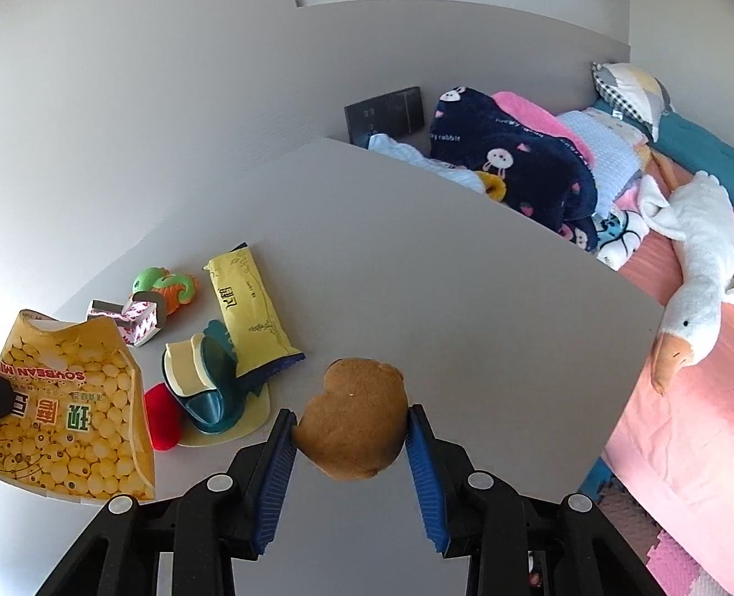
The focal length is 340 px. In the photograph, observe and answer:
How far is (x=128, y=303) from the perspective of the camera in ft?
0.741

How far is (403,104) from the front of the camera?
1.771 feet

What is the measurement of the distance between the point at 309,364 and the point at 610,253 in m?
0.661

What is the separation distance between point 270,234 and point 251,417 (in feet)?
0.631

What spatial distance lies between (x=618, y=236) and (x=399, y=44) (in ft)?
1.890

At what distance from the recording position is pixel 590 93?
3.669 feet

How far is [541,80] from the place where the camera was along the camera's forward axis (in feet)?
2.640

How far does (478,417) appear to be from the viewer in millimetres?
189

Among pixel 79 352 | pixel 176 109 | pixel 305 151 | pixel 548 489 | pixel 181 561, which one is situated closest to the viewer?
pixel 181 561

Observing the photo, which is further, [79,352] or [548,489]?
[548,489]

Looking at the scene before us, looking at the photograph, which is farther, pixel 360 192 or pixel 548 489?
pixel 360 192

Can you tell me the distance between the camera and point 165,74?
285 millimetres

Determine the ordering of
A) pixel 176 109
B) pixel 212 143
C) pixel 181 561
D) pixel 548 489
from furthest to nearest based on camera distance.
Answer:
pixel 212 143
pixel 176 109
pixel 548 489
pixel 181 561

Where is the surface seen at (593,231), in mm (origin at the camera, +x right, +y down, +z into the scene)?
(382, -121, 480)

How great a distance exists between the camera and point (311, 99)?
44.0cm

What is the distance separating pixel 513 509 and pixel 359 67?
57.2 centimetres

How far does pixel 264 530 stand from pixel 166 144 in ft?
1.409

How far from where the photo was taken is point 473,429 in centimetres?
18.4

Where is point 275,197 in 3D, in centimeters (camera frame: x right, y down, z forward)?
(-10.5, -11.9, 38.0)

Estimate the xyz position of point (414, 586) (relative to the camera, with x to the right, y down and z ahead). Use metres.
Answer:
(0.027, 0.147, 0.128)

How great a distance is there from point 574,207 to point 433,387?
0.392 m

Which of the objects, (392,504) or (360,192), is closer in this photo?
(392,504)

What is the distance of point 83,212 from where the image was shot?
0.981ft
